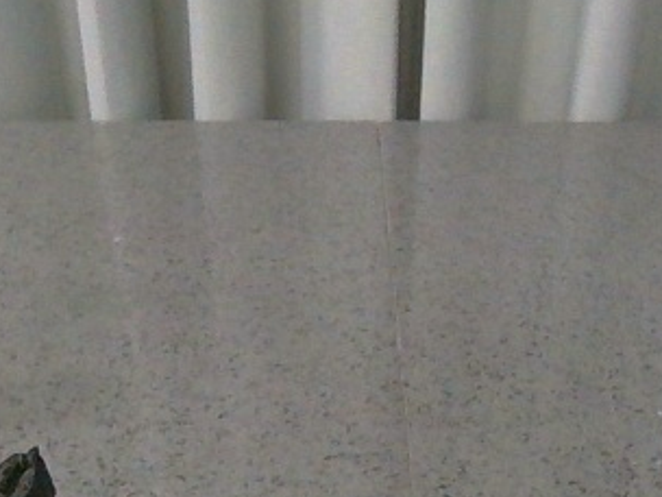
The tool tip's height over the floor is 162 millimeters.
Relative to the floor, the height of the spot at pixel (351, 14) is 73 millimeters.
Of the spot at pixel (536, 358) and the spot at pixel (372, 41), the spot at pixel (536, 358) is lower.
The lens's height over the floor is 232 millimeters.
